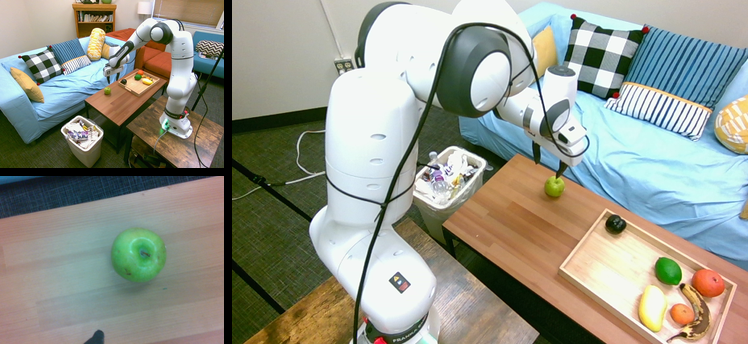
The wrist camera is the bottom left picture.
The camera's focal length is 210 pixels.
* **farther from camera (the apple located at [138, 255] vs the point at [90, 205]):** The point at [90, 205]
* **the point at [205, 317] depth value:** 0.302 m
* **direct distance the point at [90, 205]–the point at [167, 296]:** 0.174 m
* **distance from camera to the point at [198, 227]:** 0.311 m
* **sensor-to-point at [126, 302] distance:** 0.303 m
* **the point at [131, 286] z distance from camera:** 0.305 m
